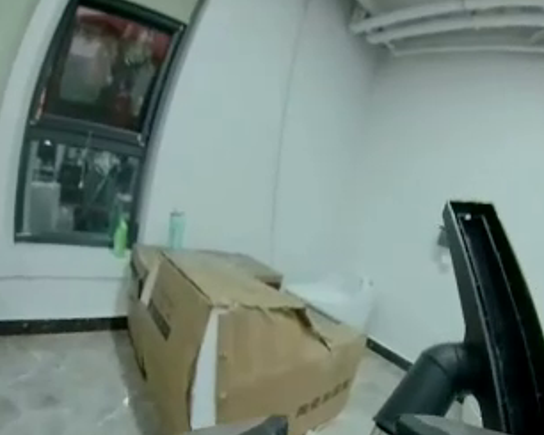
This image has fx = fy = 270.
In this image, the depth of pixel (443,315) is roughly 1.43 meters.
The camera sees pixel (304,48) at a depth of 1.91 meters.
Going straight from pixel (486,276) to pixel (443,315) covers 1.71 meters.
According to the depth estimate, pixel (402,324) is 1.64 meters from the camera.
